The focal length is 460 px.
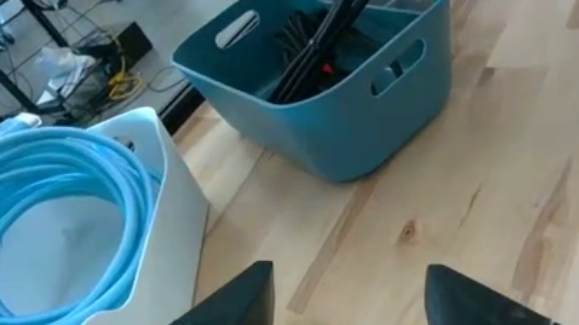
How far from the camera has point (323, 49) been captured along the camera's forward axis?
336 millimetres

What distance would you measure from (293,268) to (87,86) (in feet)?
9.673

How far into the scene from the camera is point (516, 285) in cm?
21.7

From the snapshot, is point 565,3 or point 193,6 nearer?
point 565,3

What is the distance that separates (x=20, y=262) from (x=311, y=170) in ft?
0.688

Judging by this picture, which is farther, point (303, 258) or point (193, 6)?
point (193, 6)

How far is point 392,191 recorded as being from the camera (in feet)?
0.961

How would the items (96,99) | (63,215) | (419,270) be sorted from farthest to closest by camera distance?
(96,99), (63,215), (419,270)

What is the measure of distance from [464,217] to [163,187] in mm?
182

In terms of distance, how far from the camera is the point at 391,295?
0.239m

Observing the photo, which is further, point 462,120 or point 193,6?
point 193,6

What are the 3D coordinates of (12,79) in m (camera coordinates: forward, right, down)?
(2.962, -1.714, -0.510)

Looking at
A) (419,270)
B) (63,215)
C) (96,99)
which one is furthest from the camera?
(96,99)

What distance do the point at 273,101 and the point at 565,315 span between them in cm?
23.3

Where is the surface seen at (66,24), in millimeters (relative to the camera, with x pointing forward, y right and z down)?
(3534, -1634, -1001)

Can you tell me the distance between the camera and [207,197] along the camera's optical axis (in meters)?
0.364

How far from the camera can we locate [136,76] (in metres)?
2.746

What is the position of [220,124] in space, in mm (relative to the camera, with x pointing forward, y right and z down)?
(441, -64, -35)

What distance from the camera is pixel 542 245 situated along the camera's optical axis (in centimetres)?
22.8

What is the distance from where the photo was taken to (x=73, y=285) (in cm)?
34.1

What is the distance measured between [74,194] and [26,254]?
55 mm

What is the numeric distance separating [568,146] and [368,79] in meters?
0.126

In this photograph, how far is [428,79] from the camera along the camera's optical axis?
297mm
